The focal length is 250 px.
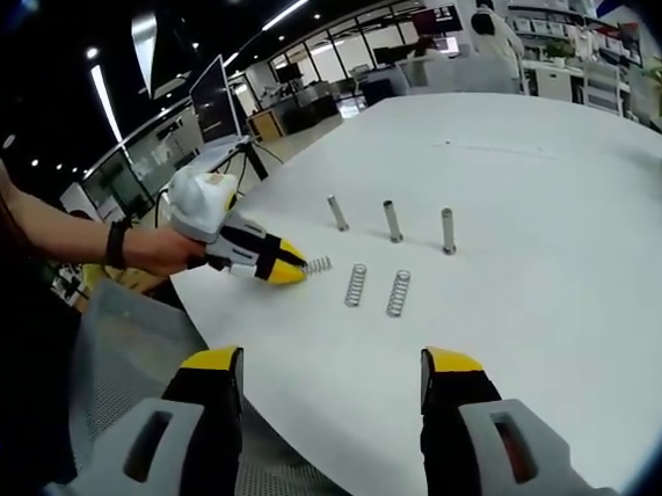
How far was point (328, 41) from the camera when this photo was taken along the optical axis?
4.244 meters

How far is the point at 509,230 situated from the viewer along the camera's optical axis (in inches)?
9.91

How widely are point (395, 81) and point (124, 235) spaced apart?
4.789 meters

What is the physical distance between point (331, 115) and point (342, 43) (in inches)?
79.33

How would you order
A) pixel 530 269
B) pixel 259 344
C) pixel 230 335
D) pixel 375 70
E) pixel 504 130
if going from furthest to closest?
pixel 375 70, pixel 504 130, pixel 230 335, pixel 259 344, pixel 530 269

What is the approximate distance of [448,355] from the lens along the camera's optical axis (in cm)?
8.7

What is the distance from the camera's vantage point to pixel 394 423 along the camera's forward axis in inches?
6.30

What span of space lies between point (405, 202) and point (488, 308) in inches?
8.66

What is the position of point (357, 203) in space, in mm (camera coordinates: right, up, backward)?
(46, 77, -416)

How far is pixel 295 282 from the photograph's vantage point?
12.99 inches

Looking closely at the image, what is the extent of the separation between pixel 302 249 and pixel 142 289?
0.981 meters

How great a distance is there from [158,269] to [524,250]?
17.63 inches

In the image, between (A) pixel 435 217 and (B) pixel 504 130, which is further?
(B) pixel 504 130

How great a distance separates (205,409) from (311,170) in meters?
0.609

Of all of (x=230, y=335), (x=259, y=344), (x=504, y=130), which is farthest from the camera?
(x=504, y=130)

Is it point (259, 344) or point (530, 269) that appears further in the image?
point (259, 344)

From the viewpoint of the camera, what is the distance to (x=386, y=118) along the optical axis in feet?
2.507

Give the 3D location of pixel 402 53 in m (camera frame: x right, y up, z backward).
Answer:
(1.560, 4.154, -3.891)

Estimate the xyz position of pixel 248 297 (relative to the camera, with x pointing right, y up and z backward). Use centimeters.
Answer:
(-12.0, -7.2, -34.1)

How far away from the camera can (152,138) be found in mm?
4175

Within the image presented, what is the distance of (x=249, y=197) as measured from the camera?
2.127 feet

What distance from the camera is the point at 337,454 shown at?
15.3 cm

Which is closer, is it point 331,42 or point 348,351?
point 348,351
